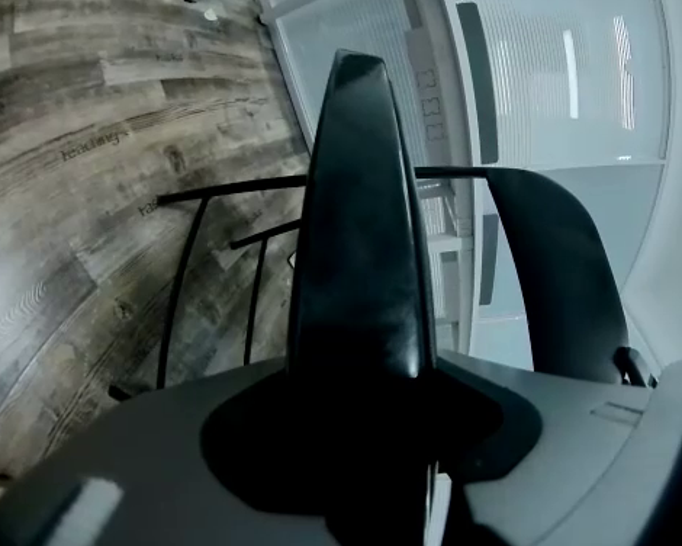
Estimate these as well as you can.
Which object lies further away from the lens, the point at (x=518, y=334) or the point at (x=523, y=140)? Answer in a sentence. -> The point at (x=518, y=334) is the more distant one.
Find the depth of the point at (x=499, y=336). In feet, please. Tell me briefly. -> Estimated at 4.7 feet.
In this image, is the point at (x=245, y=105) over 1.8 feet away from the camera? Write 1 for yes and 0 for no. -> 1
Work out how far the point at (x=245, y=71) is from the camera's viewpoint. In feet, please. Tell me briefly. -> 2.2 feet, roughly.
